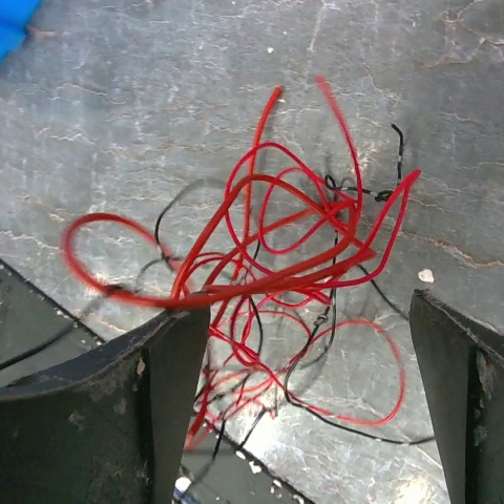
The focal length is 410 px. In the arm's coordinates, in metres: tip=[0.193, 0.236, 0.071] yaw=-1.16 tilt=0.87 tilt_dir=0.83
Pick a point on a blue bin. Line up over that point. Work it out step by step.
Blue bin: pixel (4, 18)
Spot straight below the gripper: (360, 278)
Error right in the picture ≈ -0.235 m
Error up in the picture ≈ 0.158 m
Picture right, in the arm's axes = (cos(yaw), sin(yaw)) = (cos(-1.16), sin(-1.16)) = (0.399, -0.917)
Picture up, in the arm's axes = (-sin(yaw), cos(yaw)) = (0.917, 0.399)
Move = error right × picture right + error up × picture up = -0.235 × (0.399, -0.917) + 0.158 × (0.917, 0.399) = (0.051, 0.279) m
Target = tip + move = (0.193, 0.236) + (0.051, 0.279) = (0.244, 0.515) m
Length of the move = √(0.051² + 0.279²) = 0.284 m
Lined up to begin with (within 0.02 m)? 0.284 ≥ 0.02, so no
